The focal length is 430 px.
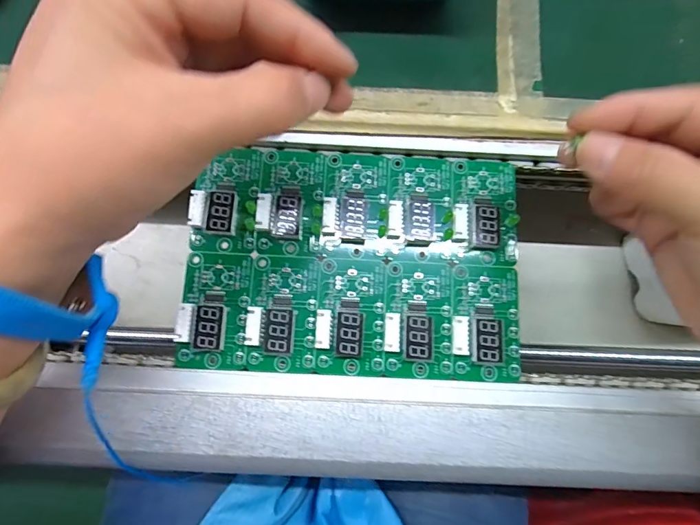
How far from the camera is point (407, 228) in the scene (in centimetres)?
23.6

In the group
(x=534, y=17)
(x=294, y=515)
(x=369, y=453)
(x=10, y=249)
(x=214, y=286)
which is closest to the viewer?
(x=10, y=249)

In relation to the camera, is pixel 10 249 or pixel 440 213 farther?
pixel 440 213

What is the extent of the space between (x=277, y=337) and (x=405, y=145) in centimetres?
13.1

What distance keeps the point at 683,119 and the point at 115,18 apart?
0.20 metres

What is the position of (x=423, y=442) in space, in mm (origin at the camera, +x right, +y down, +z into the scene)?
(36, 89, 209)

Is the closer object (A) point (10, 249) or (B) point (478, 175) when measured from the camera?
(A) point (10, 249)

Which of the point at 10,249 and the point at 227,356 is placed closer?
the point at 10,249

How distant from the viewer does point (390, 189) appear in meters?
0.24

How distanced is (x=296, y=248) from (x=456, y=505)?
0.912 ft

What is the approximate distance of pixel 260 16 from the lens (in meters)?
0.13

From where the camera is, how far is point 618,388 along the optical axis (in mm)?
231

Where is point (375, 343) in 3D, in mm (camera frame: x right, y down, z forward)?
(14, 44, 229)

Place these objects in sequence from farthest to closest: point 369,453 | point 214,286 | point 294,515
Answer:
point 294,515 > point 214,286 > point 369,453

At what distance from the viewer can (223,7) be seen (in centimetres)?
13.1

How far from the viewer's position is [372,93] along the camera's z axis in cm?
24.0

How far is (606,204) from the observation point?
0.22 metres

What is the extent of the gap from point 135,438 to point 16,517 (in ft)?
3.65

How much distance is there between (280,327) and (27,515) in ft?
3.81

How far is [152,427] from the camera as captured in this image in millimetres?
210

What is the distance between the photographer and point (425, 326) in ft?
0.73

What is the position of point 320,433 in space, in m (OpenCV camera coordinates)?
(-0.015, 0.084, 0.209)
